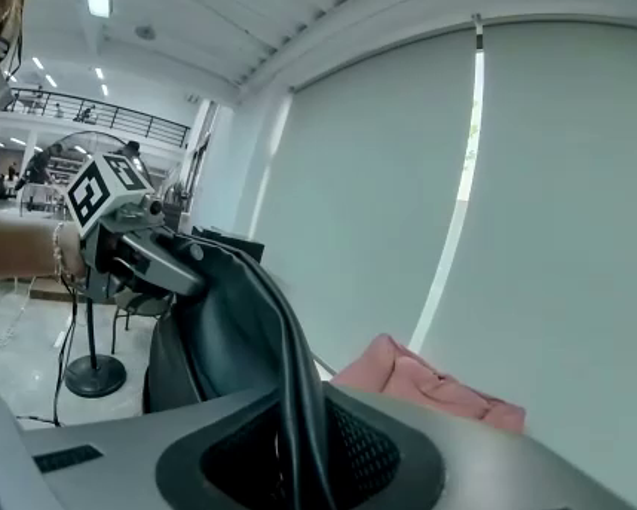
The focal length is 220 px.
Operator: How far is the point at (189, 100) from me, looking through this camera, in metres? Digits only.
Robot: 5.48
Operator: Depth-wise, the point at (443, 305) or the point at (409, 98): which comes first?
Robot: point at (443, 305)
Operator: How far away does the point at (135, 266) sit from the point where this was shot, in metres? Digits only.
Robot: 0.18
Operator: Which lies at a shorter distance from the camera: the point at (293, 61) or the point at (129, 403)?
Robot: point at (129, 403)
